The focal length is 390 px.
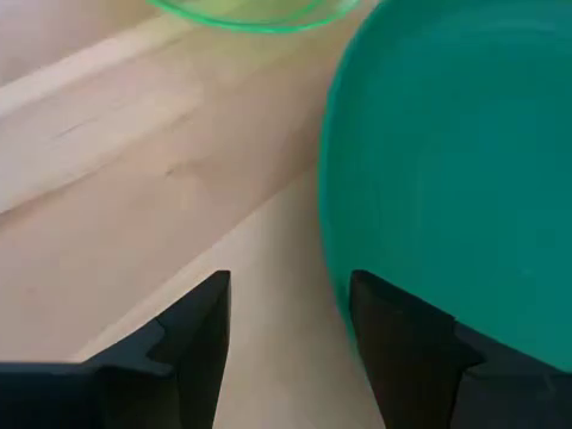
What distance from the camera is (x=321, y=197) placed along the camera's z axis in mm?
141

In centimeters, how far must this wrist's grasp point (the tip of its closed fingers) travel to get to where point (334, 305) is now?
4.8

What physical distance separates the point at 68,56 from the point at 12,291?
9.6 centimetres

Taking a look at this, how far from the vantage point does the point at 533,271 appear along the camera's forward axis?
170 mm

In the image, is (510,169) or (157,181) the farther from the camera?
(510,169)

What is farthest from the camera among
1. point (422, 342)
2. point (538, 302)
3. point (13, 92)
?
point (538, 302)

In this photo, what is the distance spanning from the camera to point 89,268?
0.417 ft

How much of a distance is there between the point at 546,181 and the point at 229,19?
0.538 ft

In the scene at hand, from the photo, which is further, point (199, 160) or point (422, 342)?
point (199, 160)

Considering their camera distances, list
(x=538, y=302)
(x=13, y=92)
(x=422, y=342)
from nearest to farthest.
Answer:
(x=422, y=342) → (x=13, y=92) → (x=538, y=302)

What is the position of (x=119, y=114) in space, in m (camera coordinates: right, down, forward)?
(-0.067, -0.040, 0.150)

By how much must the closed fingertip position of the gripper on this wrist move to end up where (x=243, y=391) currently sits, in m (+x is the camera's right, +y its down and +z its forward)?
(-0.015, 0.040, 0.020)

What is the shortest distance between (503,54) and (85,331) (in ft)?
0.684

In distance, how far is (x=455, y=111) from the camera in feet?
0.580

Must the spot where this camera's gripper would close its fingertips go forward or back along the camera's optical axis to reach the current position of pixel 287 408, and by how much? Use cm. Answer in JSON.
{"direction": "forward", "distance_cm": 2.3}

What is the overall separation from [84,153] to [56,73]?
0.037m

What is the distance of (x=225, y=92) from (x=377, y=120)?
0.066 meters

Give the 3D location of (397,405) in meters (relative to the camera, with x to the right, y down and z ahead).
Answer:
(0.023, 0.039, 0.080)

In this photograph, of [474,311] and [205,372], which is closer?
[205,372]

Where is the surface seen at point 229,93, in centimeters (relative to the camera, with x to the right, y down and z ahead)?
(-2.5, -5.4, 16.9)

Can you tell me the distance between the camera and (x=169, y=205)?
14.4 centimetres

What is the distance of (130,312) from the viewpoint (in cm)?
12.7

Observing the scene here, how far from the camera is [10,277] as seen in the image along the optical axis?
11.8cm

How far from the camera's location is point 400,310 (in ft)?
0.267

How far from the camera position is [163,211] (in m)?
0.142

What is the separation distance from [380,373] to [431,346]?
0.024m

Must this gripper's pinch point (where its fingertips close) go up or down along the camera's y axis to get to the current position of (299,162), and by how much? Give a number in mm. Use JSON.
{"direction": "up", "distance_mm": 43}
